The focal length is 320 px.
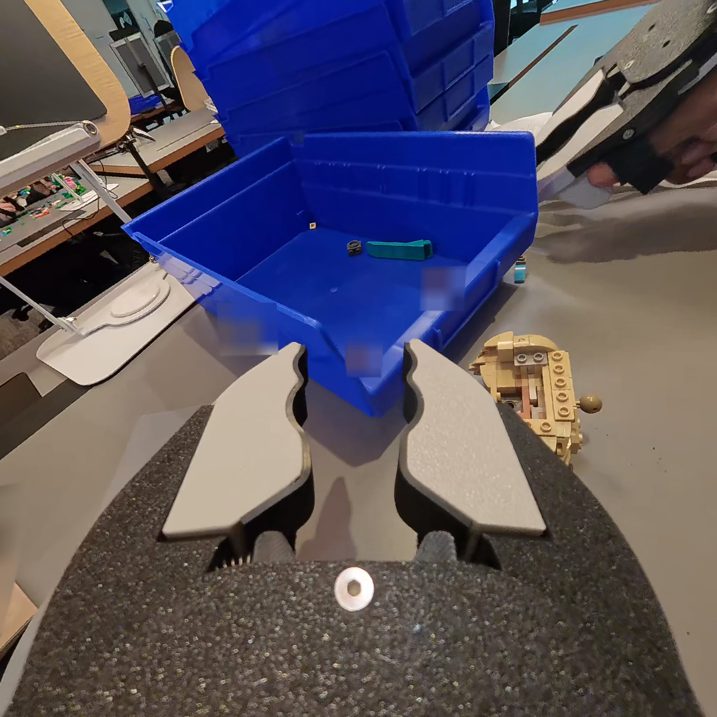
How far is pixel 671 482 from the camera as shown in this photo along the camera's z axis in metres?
0.161

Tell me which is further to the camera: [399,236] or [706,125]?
[399,236]

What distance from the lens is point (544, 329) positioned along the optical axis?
24.2 centimetres

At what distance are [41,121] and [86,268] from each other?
1.479 metres

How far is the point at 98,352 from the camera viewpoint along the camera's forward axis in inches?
14.09

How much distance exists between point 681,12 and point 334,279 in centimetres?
29.5

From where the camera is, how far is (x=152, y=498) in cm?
6.6

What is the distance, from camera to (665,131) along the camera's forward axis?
224mm

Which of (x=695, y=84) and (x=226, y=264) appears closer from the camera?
(x=695, y=84)

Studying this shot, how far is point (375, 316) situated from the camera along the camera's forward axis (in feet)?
0.961

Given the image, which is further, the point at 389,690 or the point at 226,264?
the point at 226,264

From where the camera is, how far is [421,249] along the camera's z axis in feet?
1.039

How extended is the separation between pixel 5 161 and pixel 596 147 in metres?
0.510

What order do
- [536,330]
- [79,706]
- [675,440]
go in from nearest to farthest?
1. [79,706]
2. [675,440]
3. [536,330]

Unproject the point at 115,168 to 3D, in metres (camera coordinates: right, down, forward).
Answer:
(-1.116, -0.872, 1.514)

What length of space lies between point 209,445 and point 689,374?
0.263 m

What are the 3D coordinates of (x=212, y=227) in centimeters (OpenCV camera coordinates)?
(-15.8, -14.0, 35.2)

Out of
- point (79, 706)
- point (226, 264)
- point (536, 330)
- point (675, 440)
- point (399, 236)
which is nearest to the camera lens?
point (79, 706)

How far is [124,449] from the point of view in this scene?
260 millimetres

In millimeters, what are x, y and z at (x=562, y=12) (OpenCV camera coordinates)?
(753, -1276, 1240)

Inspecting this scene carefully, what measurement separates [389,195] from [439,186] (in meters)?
0.057

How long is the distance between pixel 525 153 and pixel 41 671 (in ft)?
1.008

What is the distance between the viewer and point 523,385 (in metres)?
0.181
